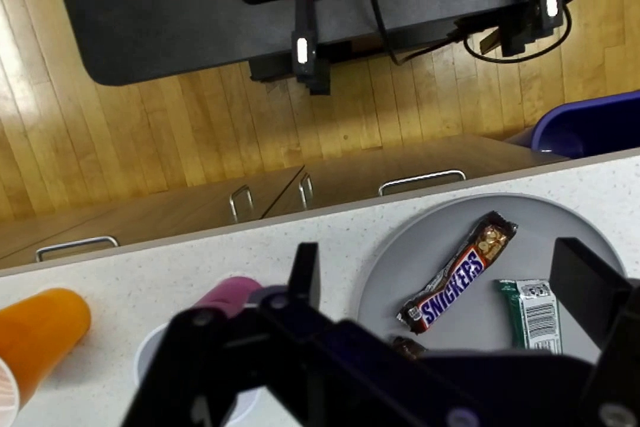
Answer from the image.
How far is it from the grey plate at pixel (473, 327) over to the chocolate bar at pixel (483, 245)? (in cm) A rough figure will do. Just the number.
10
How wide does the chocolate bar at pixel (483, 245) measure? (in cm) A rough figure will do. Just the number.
3
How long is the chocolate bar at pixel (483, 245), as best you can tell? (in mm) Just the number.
131
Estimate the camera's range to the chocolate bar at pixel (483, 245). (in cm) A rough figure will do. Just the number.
38
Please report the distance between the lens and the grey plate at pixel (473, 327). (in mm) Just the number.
427
